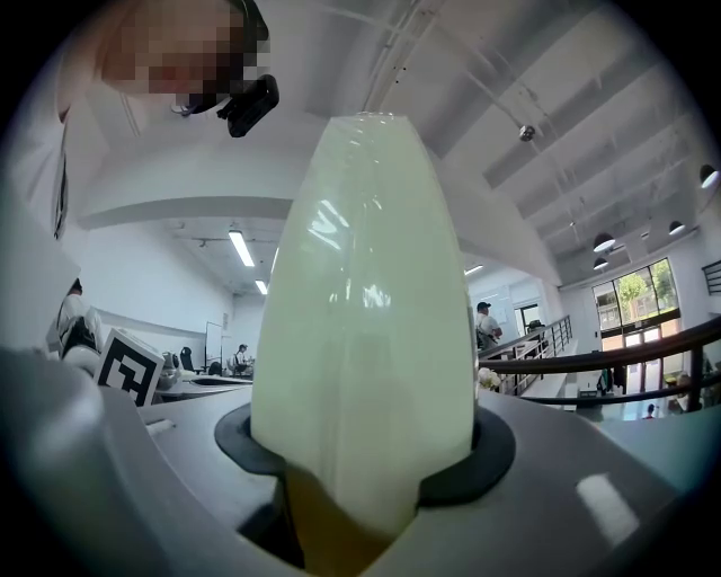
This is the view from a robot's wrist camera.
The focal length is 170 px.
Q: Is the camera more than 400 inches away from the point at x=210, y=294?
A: no
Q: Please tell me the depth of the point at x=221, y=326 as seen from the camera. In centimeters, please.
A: Depth: 446.9 centimeters.
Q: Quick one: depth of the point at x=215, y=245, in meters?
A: 3.028 meters from the camera.
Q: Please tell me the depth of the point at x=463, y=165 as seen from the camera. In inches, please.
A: Looks like 83.4 inches.
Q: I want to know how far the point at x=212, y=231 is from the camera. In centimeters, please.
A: It's 253.5 centimeters away.
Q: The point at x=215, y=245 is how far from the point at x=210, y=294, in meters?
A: Close to 1.794 meters.
